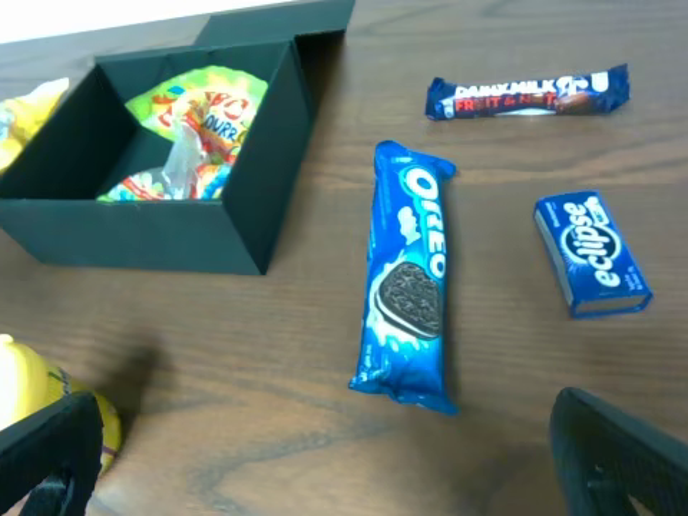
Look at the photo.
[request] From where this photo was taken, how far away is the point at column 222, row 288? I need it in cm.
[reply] Roughly 32.7 cm
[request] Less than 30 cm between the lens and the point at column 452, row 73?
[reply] No
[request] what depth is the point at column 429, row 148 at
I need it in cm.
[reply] Roughly 37.8 cm
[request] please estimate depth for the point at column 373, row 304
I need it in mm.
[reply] Roughly 253 mm
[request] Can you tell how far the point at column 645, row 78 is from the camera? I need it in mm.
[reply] Roughly 384 mm
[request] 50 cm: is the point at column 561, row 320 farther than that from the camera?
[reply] No
